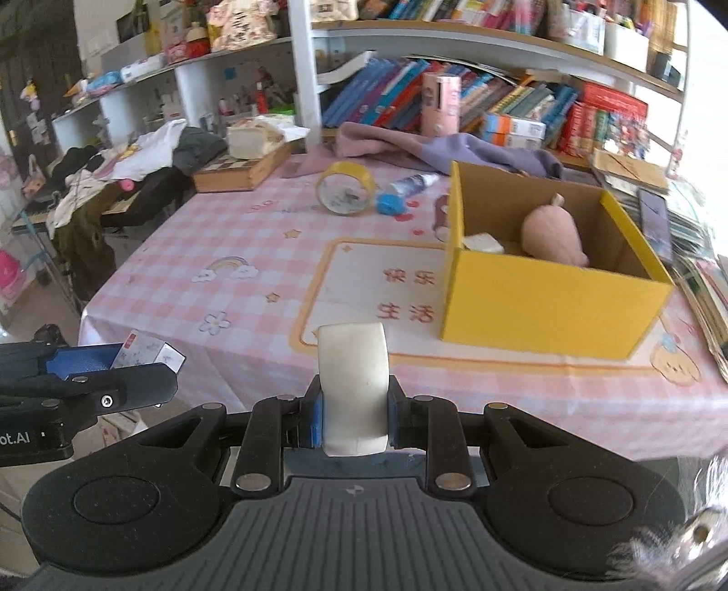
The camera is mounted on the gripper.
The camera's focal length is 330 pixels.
- If you measured from the camera, would the white eraser-like block at (354, 387) or the blue-capped tube at (404, 191) be closer?
- the white eraser-like block
- what is distance of the wooden chessboard case at (240, 172) to the camera
- 62.4 centimetres
- How far is the blue-capped tube at (404, 191) located from the bookshelf at (500, 105)?
- 39.0 centimetres
- How much distance separates the camera from the pinkish stuffed toy at (552, 237)?
- 37.2 centimetres
- Point (166, 232): less than 100 centimetres from camera?
- yes
- The pink checked tablecloth at (181, 254) further away than point (432, 512)?
- yes
